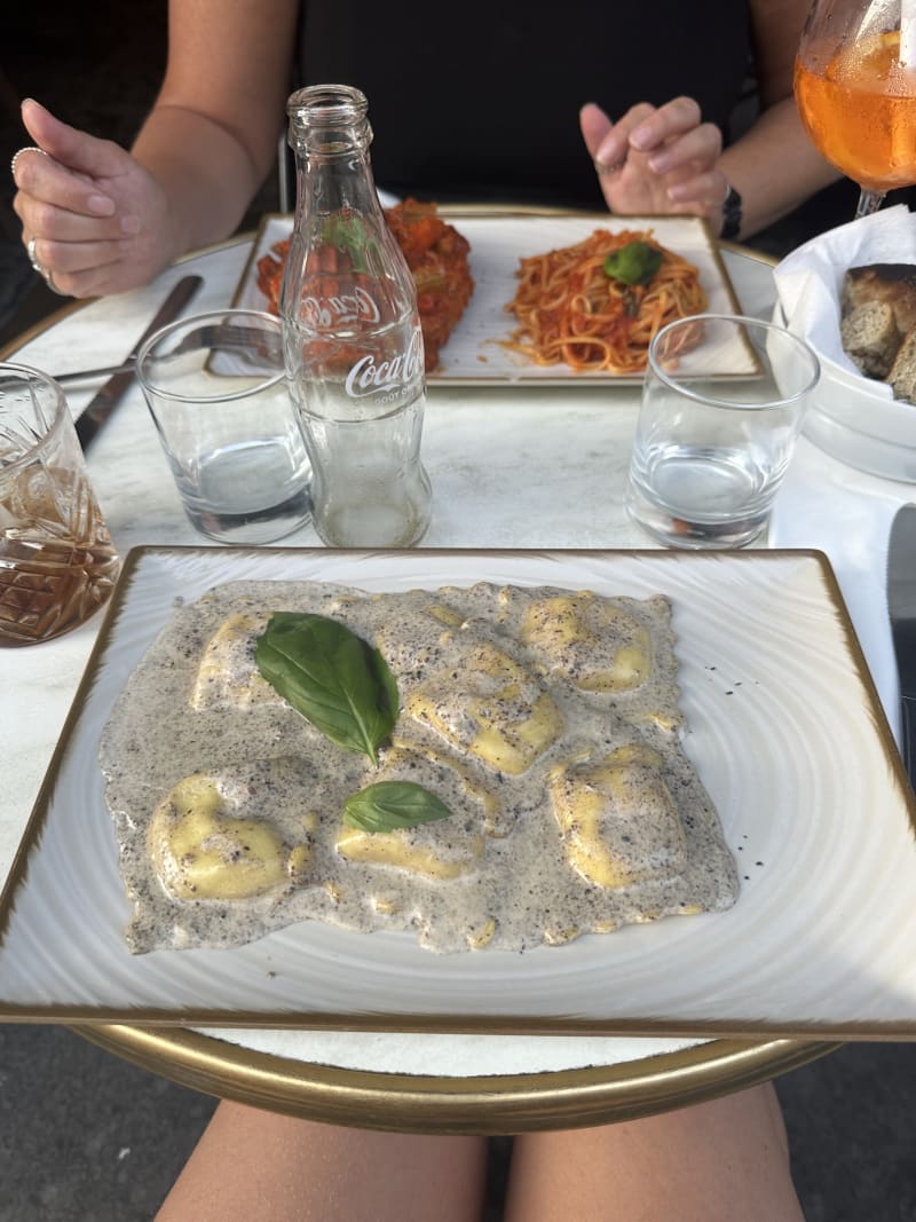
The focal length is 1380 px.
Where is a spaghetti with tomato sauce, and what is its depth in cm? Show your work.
Location: (600, 304)
Opposite edges: (505, 340), (700, 284)
Span in the image = sqrt((700 - 505)**2 + (340 - 284)**2) = 203 px
Physical span ~ 10.3 cm
Distance = focal length * physical span / span in the image = 1380 * 10.3 / 203 = 70.0 cm
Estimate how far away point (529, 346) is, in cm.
69.5
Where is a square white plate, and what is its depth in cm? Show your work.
Location: (499, 286)
Opposite edges: (233, 301), (727, 275)
Span in the image = sqrt((727 - 233)**2 + (301 - 275)**2) = 495 px
Physical span ~ 26.9 cm
Distance = focal length * physical span / span in the image = 1380 * 26.9 / 495 = 75.0 cm
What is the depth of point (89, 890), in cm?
46.2
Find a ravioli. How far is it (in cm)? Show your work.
Location: (462, 733)
Opposite edges: (105, 778), (692, 767)
Span in the image = sqrt((692 - 105)**2 + (778 - 767)**2) = 587 px
Physical span ~ 20.7 cm
Distance = focal length * physical span / span in the image = 1380 * 20.7 / 587 = 48.7 cm
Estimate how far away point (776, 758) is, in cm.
49.5
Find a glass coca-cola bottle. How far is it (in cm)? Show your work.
Location: (353, 333)
Opposite edges: (324, 88), (376, 546)
Span in the image = sqrt((376 - 324)**2 + (546 - 88)**2) = 461 px
Physical span ~ 18.8 cm
Distance = focal length * physical span / span in the image = 1380 * 18.8 / 461 = 56.3 cm
